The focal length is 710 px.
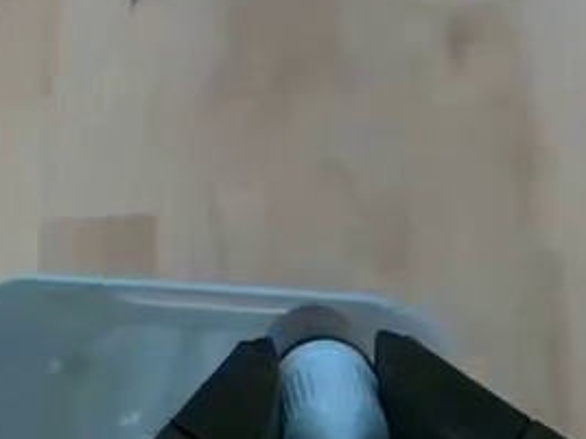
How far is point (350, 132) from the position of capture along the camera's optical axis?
254 millimetres

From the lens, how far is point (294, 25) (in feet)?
0.867

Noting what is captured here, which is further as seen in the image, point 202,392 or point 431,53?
point 431,53

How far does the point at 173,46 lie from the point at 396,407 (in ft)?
0.690

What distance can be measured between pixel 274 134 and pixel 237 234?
39 millimetres

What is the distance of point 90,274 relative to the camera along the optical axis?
0.256 m

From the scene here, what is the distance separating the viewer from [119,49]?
0.890ft

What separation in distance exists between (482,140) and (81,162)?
14.6 cm

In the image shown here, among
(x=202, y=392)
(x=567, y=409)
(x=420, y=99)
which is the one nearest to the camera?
(x=202, y=392)

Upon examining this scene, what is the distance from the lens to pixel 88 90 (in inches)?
10.61

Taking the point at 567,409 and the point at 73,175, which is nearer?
the point at 567,409

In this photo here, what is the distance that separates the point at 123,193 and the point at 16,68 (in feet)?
0.230

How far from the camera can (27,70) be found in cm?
27.4

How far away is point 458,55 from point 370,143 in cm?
4.4

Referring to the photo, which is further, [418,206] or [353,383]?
[418,206]

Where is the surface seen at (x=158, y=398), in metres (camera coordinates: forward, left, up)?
(0.243, 0.047, -0.062)

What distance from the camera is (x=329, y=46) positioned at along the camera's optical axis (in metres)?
0.261

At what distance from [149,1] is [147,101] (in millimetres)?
41

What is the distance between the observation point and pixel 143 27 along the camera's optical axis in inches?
10.70

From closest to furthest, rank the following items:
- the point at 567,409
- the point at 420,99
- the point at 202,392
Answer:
the point at 202,392
the point at 567,409
the point at 420,99

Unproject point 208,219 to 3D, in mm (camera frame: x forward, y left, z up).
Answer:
(254, 31, 0)

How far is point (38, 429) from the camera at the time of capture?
9.25 inches

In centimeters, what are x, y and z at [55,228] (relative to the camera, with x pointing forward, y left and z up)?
(26.1, 8.9, -0.3)
